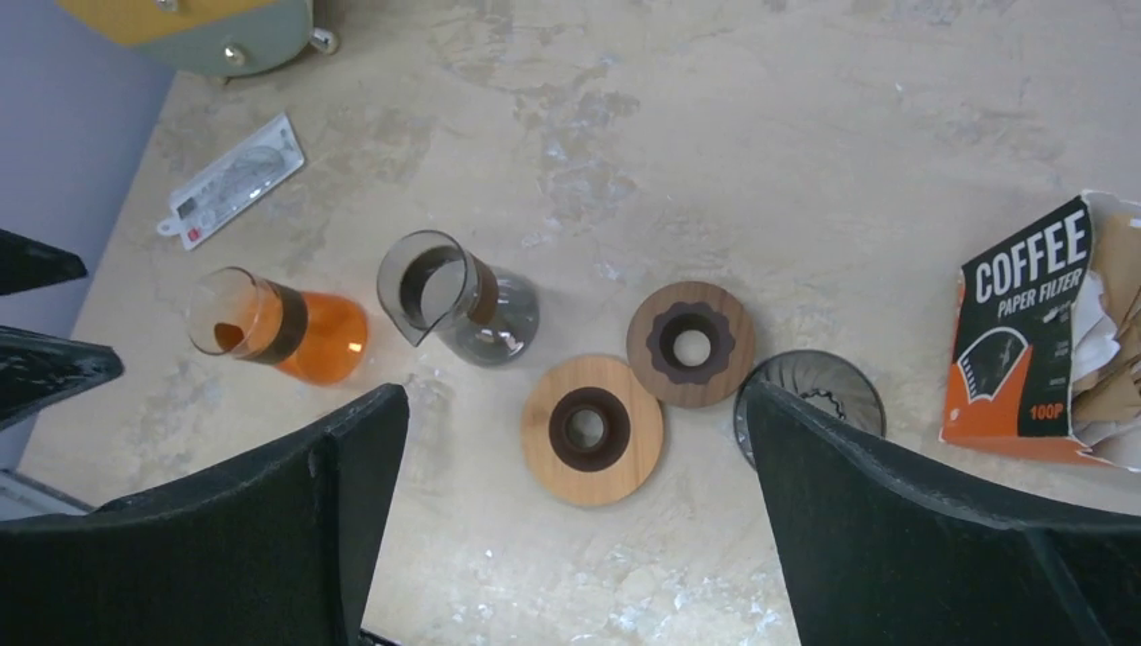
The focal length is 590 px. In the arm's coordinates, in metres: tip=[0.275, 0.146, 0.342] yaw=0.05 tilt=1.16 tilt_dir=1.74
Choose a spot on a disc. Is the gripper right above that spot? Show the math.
Disc: at (592, 471)
Going straight down, the gripper lands at: (698, 452)
Error right in the image ≈ -0.083 m
Error up in the image ≈ -0.014 m
Image right, in the arm's axes = (cos(yaw), sin(yaw)) = (cos(0.05), sin(0.05)) = (0.999, 0.050)
Image up, in the arm's axes = (-sin(yaw), cos(yaw)) = (-0.050, 0.999)
Move = error right × image right + error up × image up = -0.083 × (0.999, 0.050) + (-0.014) × (-0.050, 0.999) = (-0.082, -0.018) m
Target = tip + move = (0.275, 0.146) + (-0.082, -0.018) = (0.193, 0.128) m
Length of the move = √((-0.082)² + (-0.018)²) = 0.084 m
Lined up (within 0.02 m)? 0.084 ≥ 0.02, so no
